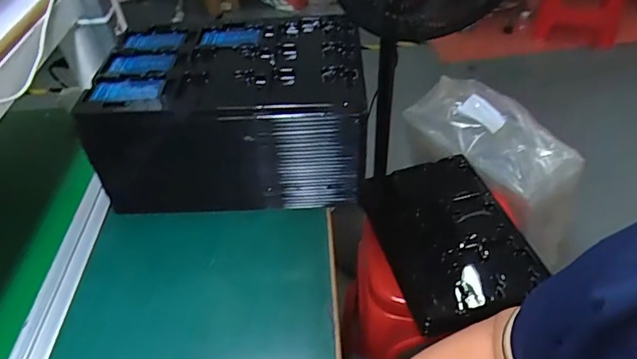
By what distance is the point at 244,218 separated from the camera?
0.596m

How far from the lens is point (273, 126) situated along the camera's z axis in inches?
20.49

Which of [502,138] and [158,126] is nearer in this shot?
[158,126]

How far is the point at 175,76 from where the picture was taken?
56.8 centimetres

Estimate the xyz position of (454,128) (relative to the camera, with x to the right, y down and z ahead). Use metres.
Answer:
(0.286, -0.108, 0.976)

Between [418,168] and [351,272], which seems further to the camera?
[351,272]

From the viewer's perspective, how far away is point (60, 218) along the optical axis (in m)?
0.712

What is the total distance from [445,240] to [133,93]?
1.833ft

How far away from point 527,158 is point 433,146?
0.196 m

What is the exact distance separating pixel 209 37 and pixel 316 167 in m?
0.244

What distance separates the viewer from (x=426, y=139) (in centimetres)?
102.2

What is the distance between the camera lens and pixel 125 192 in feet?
2.058

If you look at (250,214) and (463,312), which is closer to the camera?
(250,214)

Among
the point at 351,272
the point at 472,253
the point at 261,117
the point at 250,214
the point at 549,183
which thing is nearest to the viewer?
the point at 261,117

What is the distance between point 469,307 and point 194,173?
46.4 centimetres

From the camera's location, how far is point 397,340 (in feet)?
2.706

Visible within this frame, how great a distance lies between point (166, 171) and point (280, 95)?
17.9cm

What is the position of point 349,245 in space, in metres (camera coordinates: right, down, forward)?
(0.081, 0.171, 1.198)

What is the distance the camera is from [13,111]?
0.823 metres

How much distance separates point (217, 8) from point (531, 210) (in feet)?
7.638

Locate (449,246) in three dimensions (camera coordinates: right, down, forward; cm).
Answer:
(22.7, 11.6, 80.7)

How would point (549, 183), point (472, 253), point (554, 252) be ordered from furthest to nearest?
point (554, 252) → point (549, 183) → point (472, 253)

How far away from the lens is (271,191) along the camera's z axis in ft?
1.978
